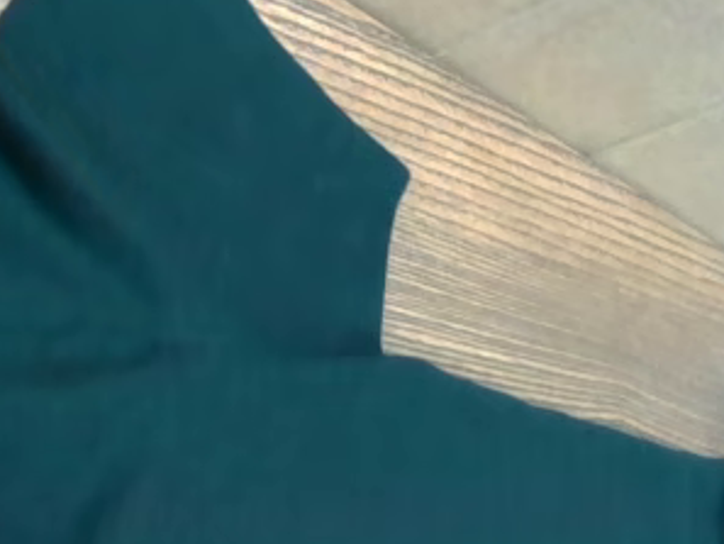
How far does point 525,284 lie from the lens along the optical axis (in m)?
0.413

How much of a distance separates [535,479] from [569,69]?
0.667 feet

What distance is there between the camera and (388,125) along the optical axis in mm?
357

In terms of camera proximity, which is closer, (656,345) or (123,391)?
(123,391)

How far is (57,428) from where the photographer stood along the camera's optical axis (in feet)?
0.711

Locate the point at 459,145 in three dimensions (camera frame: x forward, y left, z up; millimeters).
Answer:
(394, -47, 61)

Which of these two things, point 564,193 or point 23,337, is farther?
point 564,193

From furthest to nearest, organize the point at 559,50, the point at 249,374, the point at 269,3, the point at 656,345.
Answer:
1. the point at 656,345
2. the point at 559,50
3. the point at 269,3
4. the point at 249,374

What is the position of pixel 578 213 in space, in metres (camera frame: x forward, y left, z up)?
(0.471, -0.125, 0.033)

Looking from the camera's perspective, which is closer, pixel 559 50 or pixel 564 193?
pixel 559 50

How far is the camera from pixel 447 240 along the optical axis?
373 millimetres

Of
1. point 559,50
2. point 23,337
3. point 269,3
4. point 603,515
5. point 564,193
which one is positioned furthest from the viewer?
point 564,193

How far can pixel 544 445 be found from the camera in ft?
1.302

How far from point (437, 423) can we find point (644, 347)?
217 mm

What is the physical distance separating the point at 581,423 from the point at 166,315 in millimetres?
261

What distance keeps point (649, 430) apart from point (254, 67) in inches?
13.14

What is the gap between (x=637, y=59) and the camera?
0.401 meters

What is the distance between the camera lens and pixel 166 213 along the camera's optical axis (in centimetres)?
25.7

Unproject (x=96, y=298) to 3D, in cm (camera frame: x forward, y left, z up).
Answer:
(23.3, 8.0, -0.8)

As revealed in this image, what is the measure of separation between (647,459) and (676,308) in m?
0.120

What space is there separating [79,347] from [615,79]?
0.308 meters

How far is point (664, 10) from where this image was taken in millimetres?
365

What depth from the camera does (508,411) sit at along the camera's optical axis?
37.9 cm
